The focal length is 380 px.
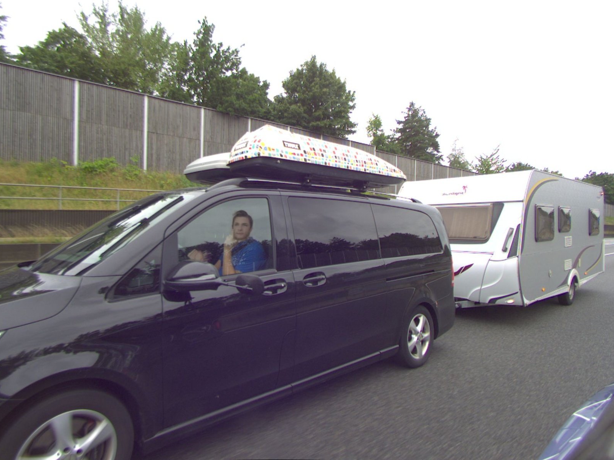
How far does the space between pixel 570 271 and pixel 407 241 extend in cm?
537

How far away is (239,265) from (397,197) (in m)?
1.87

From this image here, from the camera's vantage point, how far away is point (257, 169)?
394 cm

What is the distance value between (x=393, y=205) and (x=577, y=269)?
5.87m

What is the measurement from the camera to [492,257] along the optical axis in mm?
6290

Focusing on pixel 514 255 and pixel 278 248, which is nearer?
pixel 278 248

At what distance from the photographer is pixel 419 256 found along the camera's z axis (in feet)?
14.3

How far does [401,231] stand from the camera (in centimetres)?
403

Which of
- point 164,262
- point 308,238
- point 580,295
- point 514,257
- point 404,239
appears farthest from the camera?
point 580,295

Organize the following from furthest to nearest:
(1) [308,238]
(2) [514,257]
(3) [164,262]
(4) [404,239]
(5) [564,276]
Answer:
(5) [564,276] → (2) [514,257] → (4) [404,239] → (1) [308,238] → (3) [164,262]

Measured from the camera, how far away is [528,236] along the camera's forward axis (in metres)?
6.02

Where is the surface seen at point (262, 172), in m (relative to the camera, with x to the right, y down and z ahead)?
(-0.46, -0.57, 3.88)

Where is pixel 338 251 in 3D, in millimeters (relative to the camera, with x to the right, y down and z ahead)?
(261, 175, 3284)

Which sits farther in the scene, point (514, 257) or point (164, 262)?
point (514, 257)

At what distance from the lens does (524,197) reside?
6.23m

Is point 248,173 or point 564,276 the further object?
point 564,276

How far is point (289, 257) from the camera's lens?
3.34 meters

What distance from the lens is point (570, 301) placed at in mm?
8134

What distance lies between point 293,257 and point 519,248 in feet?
14.0

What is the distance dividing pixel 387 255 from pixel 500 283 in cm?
329

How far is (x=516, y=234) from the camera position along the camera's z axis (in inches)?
240

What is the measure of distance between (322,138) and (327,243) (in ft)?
3.12

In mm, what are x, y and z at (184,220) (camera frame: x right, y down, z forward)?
(-1284, -98, 3903)
